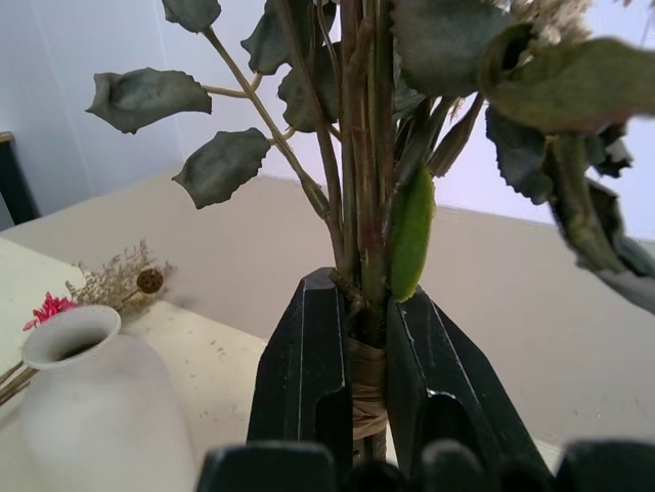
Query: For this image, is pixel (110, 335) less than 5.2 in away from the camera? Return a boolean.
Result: false
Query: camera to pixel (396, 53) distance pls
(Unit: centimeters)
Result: 7.1
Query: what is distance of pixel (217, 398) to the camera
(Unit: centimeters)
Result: 34.0
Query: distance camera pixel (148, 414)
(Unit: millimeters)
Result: 220
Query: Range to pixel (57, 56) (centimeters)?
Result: 91.1
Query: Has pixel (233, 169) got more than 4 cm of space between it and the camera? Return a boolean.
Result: true
